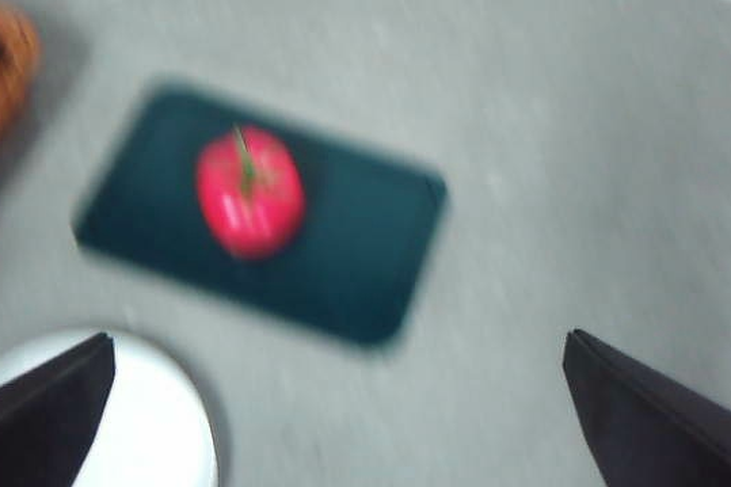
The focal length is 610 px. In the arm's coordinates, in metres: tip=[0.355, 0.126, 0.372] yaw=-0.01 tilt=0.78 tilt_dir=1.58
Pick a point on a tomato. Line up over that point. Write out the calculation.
Tomato: at (250, 193)
Spot straight below the gripper: (339, 437)
Offset right in the picture ≈ -0.065 m
Offset up in the picture ≈ 0.153 m
Picture right, in the arm's axes = (cos(yaw), sin(yaw)) = (cos(-0.01), sin(-0.01)) = (1.000, -0.010)
Picture up, in the arm's axes = (-sin(yaw), cos(yaw)) = (0.010, 1.000)
Move = offset right × picture right + offset up × picture up = -0.065 × (1.000, -0.010) + 0.153 × (0.010, 1.000) = (-0.063, 0.154) m
Goal = tip + move = (0.355, 0.126) + (-0.063, 0.154) = (0.292, 0.280) m
Distance to move = √((-0.063)² + 0.154²) = 0.166 m
Already lined up (within 0.02 m)? 0.166 ≥ 0.02, so no
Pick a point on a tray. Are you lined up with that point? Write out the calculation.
Tray: at (357, 248)
Spot straight below the gripper: (339, 437)
Offset right in the picture ≈ 0.013 m
Offset up in the picture ≈ 0.138 m
Picture right, in the arm's axes = (cos(yaw), sin(yaw)) = (cos(-0.01), sin(-0.01)) = (1.000, -0.010)
Picture up, in the arm's axes = (-sin(yaw), cos(yaw)) = (0.010, 1.000)
Move = offset right × picture right + offset up × picture up = 0.013 × (1.000, -0.010) + 0.138 × (0.010, 1.000) = (0.014, 0.138) m
Goal = tip + move = (0.355, 0.126) + (0.014, 0.138) = (0.369, 0.264) m
Distance to move = √(0.014² + 0.138²) = 0.139 m
Lined up (within 0.02 m)? 0.139 ≥ 0.02, so no
